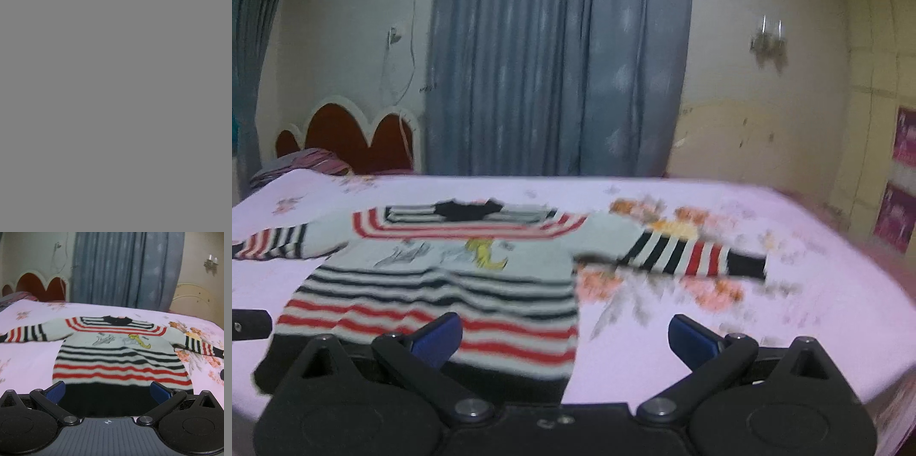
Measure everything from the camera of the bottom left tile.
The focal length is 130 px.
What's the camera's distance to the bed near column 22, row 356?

38 cm

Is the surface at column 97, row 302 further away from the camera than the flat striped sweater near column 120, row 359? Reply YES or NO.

YES

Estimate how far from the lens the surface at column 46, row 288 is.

173 cm

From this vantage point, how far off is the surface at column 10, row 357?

36 cm

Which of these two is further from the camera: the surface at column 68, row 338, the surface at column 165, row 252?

the surface at column 165, row 252

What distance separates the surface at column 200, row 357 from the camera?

51 cm

